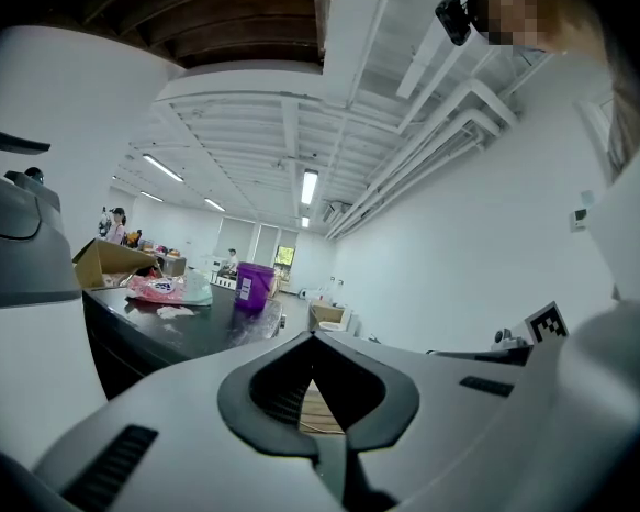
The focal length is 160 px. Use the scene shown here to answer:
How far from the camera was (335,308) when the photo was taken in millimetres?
2939

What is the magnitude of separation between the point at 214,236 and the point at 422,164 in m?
4.904

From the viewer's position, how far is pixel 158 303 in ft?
1.136

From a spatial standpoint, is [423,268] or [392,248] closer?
[423,268]

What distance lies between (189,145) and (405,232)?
143.20 inches

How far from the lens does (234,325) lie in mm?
414

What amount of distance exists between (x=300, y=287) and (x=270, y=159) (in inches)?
131.47

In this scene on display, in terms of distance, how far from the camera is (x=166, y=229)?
381.5cm

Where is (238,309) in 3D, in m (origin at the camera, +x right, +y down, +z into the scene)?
(-0.293, 0.197, 0.552)

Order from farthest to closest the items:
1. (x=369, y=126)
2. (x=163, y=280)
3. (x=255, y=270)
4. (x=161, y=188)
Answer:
1. (x=161, y=188)
2. (x=369, y=126)
3. (x=255, y=270)
4. (x=163, y=280)

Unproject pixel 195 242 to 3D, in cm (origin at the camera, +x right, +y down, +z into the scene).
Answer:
(-355.3, -37.7, 405.5)

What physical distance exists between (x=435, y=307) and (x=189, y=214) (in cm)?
582.8

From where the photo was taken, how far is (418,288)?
159.4 centimetres

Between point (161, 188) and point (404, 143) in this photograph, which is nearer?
point (404, 143)

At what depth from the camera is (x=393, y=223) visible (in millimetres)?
2331

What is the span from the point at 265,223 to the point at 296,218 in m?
0.988

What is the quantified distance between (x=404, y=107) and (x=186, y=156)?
3601mm

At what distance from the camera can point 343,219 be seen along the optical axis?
361.9 cm

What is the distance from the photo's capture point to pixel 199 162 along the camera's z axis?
2539 millimetres

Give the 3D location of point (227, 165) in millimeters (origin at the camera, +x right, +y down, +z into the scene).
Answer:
(-1771, -1761, 2695)

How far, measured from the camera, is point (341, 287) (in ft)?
13.199

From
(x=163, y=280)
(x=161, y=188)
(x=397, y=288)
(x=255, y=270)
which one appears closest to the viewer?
(x=163, y=280)

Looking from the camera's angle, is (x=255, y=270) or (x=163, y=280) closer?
(x=163, y=280)
